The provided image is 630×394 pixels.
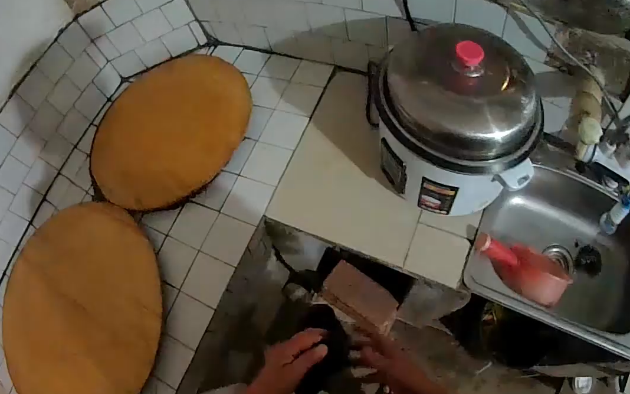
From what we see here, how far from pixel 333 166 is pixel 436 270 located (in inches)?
12.68

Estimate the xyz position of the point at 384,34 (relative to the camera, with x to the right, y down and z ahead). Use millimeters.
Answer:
(164, -364, 756)

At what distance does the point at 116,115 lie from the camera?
955 mm

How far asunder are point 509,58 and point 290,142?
0.526 m

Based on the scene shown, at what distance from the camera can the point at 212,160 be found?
0.841 m

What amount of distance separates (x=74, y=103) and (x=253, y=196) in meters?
0.716

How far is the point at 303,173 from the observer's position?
2.697ft

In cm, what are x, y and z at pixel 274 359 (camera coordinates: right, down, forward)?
(-4.8, 21.4, 44.5)

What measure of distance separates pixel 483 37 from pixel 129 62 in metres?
1.051

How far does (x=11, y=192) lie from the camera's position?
830mm

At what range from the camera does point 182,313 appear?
0.706 metres

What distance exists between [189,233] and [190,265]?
0.255 ft

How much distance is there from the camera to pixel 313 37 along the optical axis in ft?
2.828

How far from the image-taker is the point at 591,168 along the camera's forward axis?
673 millimetres

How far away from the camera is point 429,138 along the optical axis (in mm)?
539

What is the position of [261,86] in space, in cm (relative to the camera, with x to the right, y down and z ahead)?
(-13.6, -29.0, 92.5)

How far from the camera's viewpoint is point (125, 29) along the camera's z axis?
0.937 m
